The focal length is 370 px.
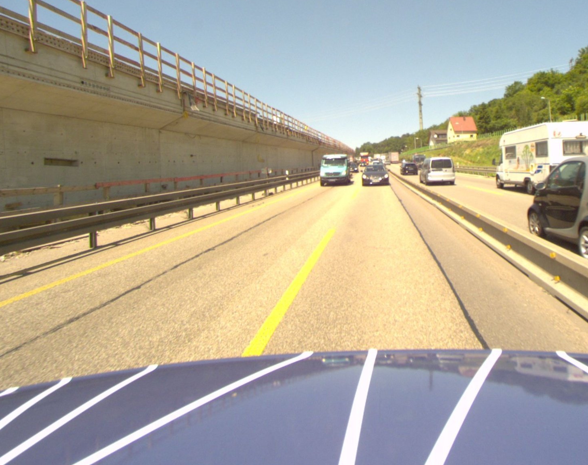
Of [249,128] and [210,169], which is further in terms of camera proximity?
[249,128]

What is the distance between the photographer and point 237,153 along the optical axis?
2628 cm

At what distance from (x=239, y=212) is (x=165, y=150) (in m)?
6.10

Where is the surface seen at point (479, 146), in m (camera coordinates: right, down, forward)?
(36.88, -16.53, 65.83)

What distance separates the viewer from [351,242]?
775 centimetres

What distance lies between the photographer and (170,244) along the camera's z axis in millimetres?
9207

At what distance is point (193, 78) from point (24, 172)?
8.49m

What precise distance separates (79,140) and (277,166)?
23369 mm

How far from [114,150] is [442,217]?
39.8 ft

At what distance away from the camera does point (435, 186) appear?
2165 cm

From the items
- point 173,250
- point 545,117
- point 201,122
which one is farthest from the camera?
point 545,117

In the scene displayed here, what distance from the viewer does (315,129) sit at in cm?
5057

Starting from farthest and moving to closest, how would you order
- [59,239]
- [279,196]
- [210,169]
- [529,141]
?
[210,169], [279,196], [529,141], [59,239]

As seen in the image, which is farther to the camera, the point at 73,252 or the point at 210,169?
the point at 210,169

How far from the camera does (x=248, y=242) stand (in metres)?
8.67

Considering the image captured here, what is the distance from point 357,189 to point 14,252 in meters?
17.2

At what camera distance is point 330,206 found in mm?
14501

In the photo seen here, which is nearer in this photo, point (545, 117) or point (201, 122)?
point (201, 122)

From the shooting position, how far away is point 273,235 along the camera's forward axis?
30.6 feet

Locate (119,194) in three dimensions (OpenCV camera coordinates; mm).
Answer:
(-6293, -1594, 15427)

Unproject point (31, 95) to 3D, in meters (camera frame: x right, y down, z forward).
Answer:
(-6.64, -3.65, 10.74)

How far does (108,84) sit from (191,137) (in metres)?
7.53

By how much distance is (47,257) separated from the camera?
28.7 ft
